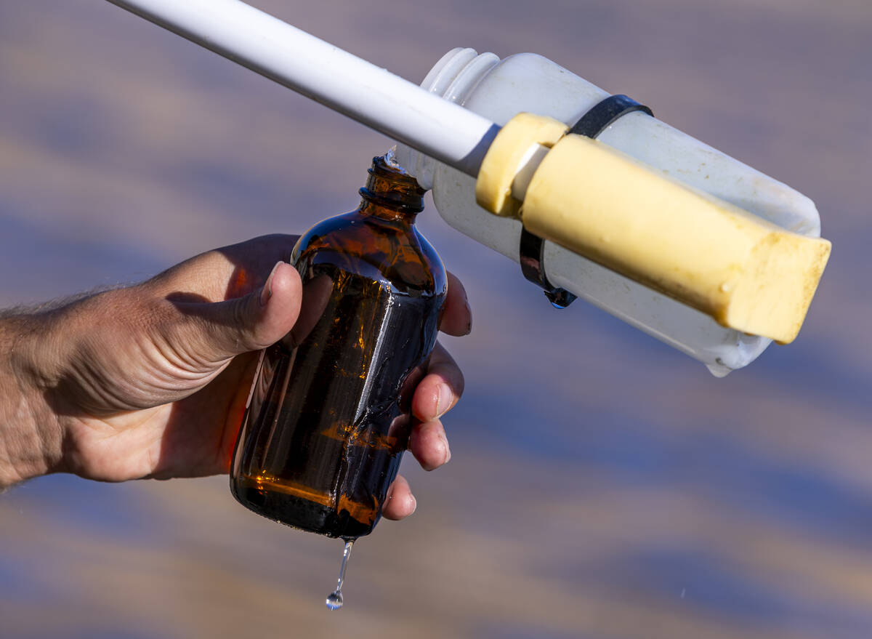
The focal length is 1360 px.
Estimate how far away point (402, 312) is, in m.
0.589
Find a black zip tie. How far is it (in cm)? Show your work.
Pixel: (536, 242)
Opposite edges: (535, 283), (618, 94)
Apparent span = sqrt((618 - 535)**2 + (283 - 94)**2) = 206 px
Physical span ~ 6.9 cm
Distance from the camera = focal length * physical span / apparent span = 1360 * 6.9 / 206 = 45.6 cm
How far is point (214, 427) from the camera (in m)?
0.743
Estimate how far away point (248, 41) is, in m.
0.397
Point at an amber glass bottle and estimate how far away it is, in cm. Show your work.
Pixel: (343, 366)
Opposite edges: (296, 526), (402, 173)
Apparent span = sqrt((402 - 296)**2 + (526 - 173)**2) = 369 px
Physical span ~ 16.0 cm
Distance from the camera = focal length * physical span / apparent span = 1360 * 16.0 / 369 = 59.0 cm
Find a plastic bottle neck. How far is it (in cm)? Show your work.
Pixel: (450, 89)
Opposite edges: (410, 173), (471, 49)
Apparent span = sqrt((471 - 410)**2 + (173 - 49)**2) = 138 px
Physical span ~ 4.9 cm
Distance from the camera = focal length * physical span / apparent span = 1360 * 4.9 / 138 = 48.3 cm
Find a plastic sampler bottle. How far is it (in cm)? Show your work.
Pixel: (627, 136)
Opposite edges: (428, 77), (770, 342)
Apparent span = sqrt((770 - 428)**2 + (342 - 77)**2) = 433 px
Physical span ~ 14.9 cm
Distance from the camera = focal length * physical span / apparent span = 1360 * 14.9 / 433 = 46.8 cm
